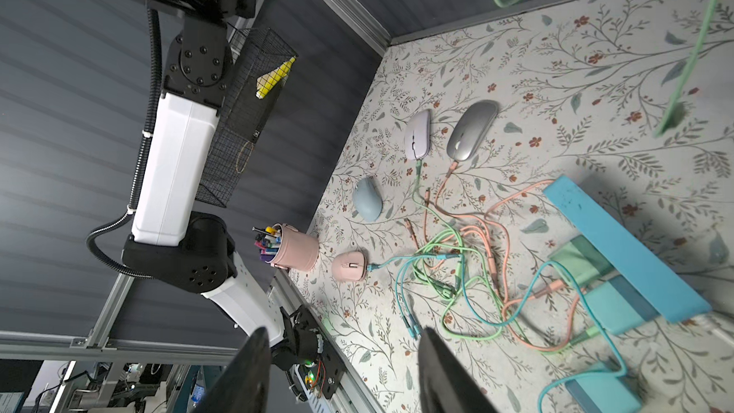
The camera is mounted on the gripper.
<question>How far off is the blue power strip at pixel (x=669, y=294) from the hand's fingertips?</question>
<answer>326 millimetres.</answer>
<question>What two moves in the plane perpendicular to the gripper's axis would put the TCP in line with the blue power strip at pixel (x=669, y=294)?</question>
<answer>Right: 283 millimetres, down: 105 millimetres.</answer>
